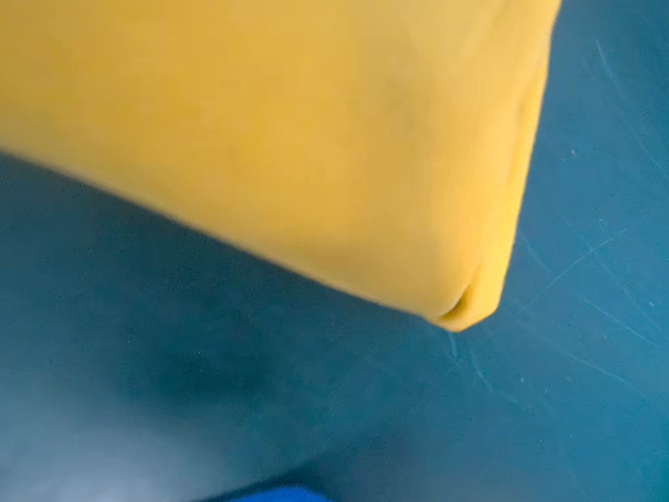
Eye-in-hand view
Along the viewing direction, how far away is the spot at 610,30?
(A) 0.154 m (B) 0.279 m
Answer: A
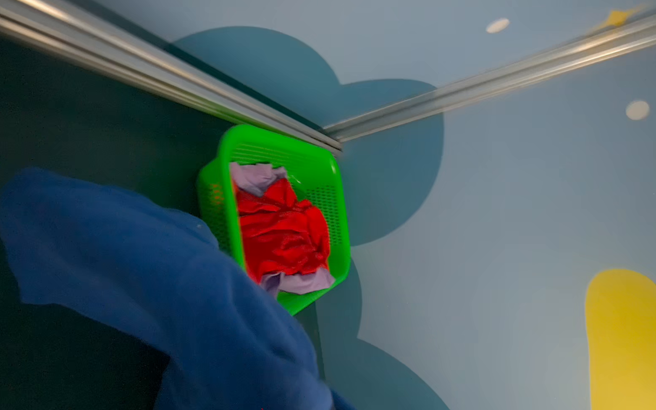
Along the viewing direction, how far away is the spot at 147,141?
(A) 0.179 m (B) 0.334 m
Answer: B
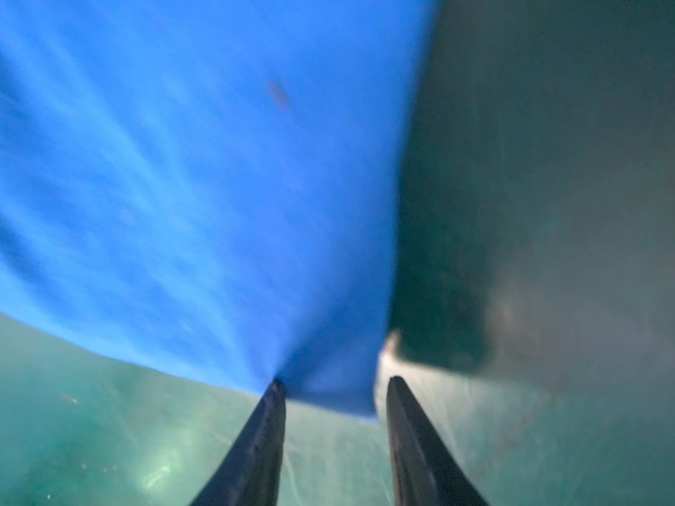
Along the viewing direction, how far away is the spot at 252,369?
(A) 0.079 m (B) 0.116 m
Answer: B
